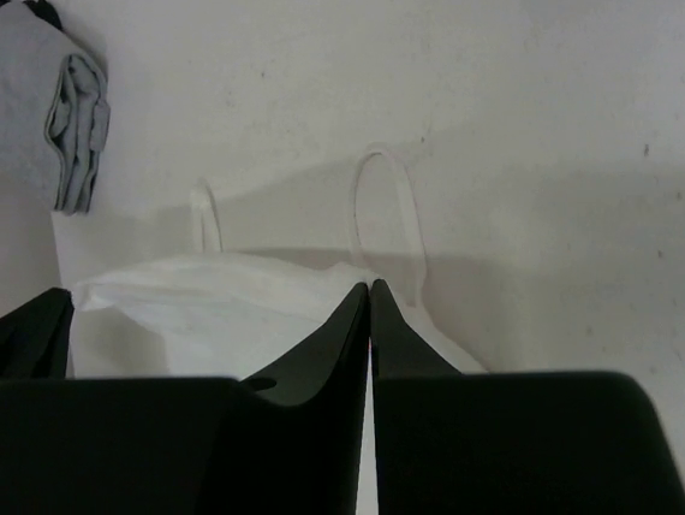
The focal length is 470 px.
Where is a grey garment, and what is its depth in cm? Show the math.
Pixel: (54, 111)
Endpoints: (54, 29), (54, 208)
Span in pixels = 208 - 29 = 179 px
Actual span ≈ 17.6 cm
Distance = focal length * actual span / span in pixels = 470 * 17.6 / 179 = 46.2 cm
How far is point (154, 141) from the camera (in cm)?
41.1
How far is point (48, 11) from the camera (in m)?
0.496
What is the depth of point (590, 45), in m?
0.185
